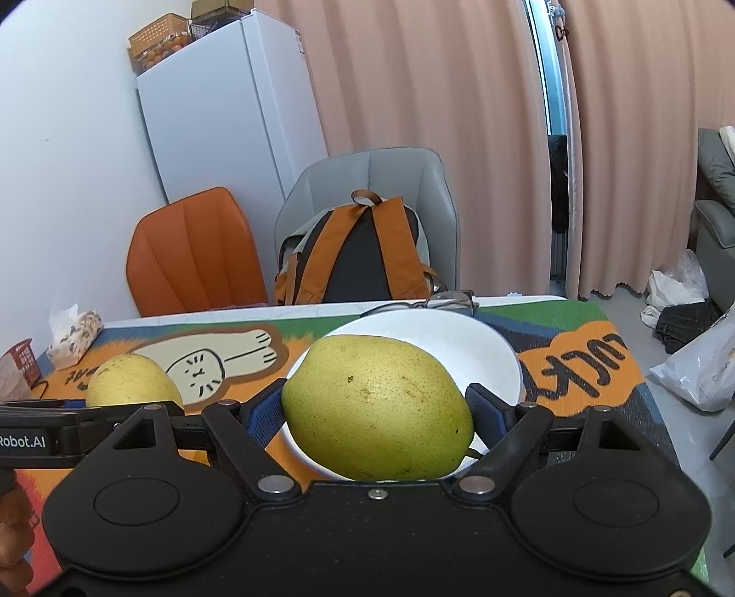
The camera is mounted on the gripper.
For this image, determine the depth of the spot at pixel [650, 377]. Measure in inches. Roughly 39.9 inches
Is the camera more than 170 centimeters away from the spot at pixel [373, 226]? No
